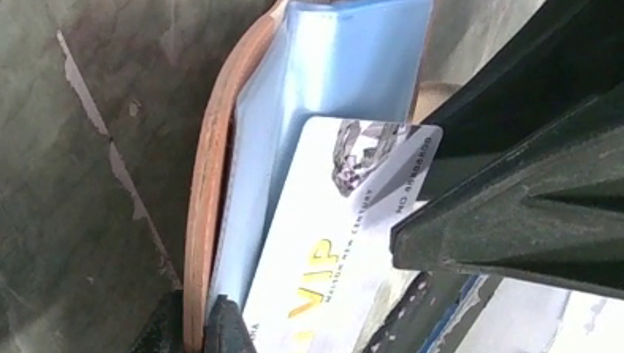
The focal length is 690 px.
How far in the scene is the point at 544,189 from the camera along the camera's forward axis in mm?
179

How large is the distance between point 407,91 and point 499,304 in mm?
332

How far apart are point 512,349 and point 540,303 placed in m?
0.062

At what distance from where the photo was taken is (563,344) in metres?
0.878

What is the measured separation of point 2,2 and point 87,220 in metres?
0.050

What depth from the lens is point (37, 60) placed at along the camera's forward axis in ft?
0.384

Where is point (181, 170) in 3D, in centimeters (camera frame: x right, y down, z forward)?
(-3.1, -0.1, 16.0)

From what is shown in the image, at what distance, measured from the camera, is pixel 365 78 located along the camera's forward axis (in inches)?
7.45

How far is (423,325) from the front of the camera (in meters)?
0.374

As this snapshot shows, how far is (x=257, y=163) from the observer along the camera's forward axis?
0.523 feet

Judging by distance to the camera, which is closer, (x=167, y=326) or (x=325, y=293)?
(x=167, y=326)

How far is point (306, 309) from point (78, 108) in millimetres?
103

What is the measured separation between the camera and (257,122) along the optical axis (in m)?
0.154

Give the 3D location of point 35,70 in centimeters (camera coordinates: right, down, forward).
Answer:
(-4.9, -1.9, 11.7)

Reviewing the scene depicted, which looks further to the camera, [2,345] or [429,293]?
[429,293]

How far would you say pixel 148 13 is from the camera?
0.135 metres

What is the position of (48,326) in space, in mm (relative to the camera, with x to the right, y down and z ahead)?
(-57, 32, 141)

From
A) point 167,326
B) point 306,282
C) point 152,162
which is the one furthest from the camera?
point 306,282

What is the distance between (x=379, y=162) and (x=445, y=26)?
84 mm

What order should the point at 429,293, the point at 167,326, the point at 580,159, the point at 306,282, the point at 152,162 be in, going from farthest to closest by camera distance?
the point at 429,293
the point at 306,282
the point at 580,159
the point at 152,162
the point at 167,326

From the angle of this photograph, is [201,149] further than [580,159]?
No

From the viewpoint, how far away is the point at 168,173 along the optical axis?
0.514ft
